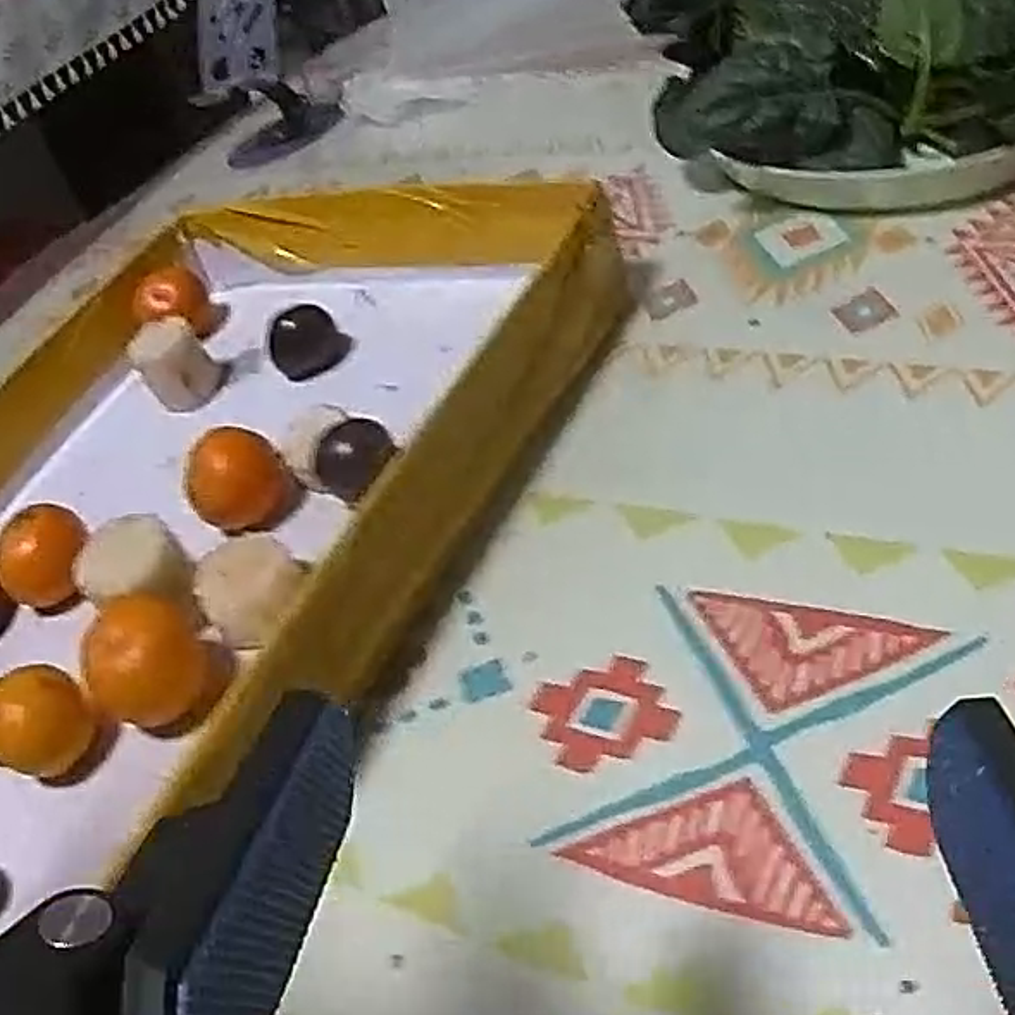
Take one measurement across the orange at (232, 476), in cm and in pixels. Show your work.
Real span ≈ 3.6 cm
Opposite edges: (196, 440), (277, 521)
Span in the image = √((277 − 196)² + (521 − 440)²) = 115 px
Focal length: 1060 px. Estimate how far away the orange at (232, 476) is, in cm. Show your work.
Distance = focal length × real span / span in the image = 1060 × 3.6 / 115 = 33.2 cm
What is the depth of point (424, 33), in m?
0.58
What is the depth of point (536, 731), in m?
0.25
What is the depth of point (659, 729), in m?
0.24
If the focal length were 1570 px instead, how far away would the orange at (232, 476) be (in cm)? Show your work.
Distance = focal length × real span / span in the image = 1570 × 3.6 / 115 = 49.1 cm
